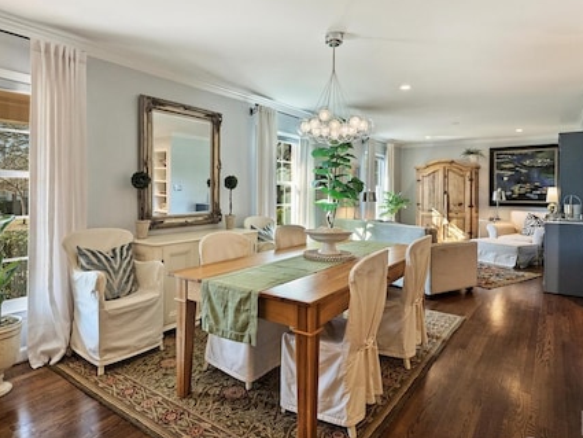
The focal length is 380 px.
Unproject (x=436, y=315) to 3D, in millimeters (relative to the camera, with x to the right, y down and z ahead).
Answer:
(1487, 975, 3962)

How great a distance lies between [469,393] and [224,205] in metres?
3.02

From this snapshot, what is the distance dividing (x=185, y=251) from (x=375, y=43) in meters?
2.42

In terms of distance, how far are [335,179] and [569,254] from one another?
3.00 metres

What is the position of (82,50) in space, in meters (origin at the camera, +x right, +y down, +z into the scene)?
(-1.69, -1.37, 2.93)

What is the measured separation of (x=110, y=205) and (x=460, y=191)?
7173 millimetres

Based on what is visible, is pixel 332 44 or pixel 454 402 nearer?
pixel 454 402

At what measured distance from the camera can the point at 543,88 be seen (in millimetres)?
4180

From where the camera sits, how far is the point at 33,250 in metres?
2.75

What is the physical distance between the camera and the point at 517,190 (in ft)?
25.7

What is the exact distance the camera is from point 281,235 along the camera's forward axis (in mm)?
3344

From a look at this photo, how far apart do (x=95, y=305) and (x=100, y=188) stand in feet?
3.64

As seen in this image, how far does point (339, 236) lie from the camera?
2.69 metres

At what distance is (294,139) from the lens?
5.65 meters

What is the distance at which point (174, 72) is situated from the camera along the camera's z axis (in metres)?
3.66

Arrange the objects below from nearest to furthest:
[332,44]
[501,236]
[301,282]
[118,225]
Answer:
1. [301,282]
2. [332,44]
3. [118,225]
4. [501,236]

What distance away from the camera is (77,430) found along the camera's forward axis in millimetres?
2067

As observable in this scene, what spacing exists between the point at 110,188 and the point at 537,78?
14.2ft

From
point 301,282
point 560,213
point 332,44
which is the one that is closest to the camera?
point 301,282

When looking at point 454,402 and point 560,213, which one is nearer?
point 454,402

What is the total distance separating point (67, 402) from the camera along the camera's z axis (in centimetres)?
232

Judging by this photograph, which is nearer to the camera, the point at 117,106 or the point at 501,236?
the point at 117,106

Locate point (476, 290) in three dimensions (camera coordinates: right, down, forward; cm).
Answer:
(239, 91, 500)
